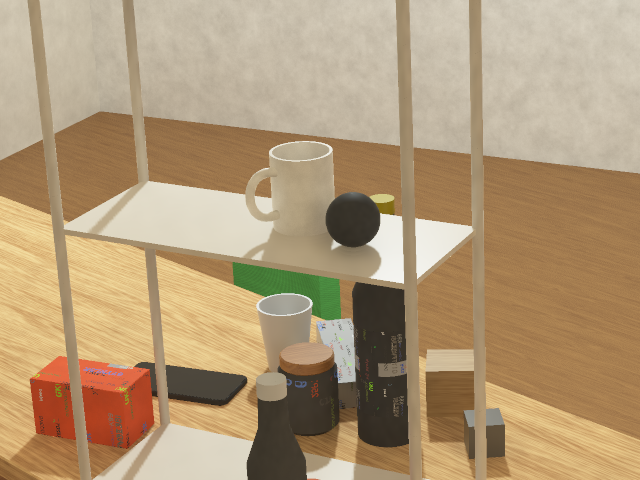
measured depth of the cup located at x=283, y=323: 7.1 feet
depth at the mug located at x=296, y=188: 5.7 feet
the ball located at x=353, y=219 vs the box located at x=104, y=402 nearer: The ball
closer to viewer point x=342, y=116 vs point x=66, y=389: Point x=66, y=389
viewer distance to point x=631, y=210: 16.5 feet
estimated depth of point x=89, y=98: 20.3 feet
camera distance point x=439, y=338 minus point x=130, y=384: 7.3 feet
